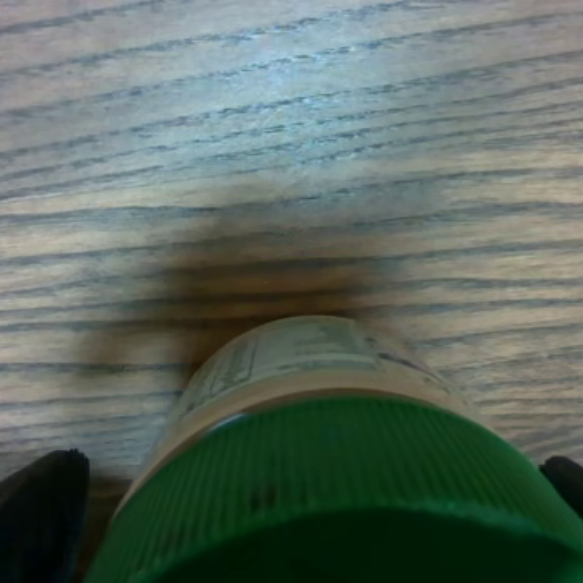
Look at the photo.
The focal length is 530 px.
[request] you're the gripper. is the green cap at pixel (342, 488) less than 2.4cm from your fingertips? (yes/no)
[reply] No
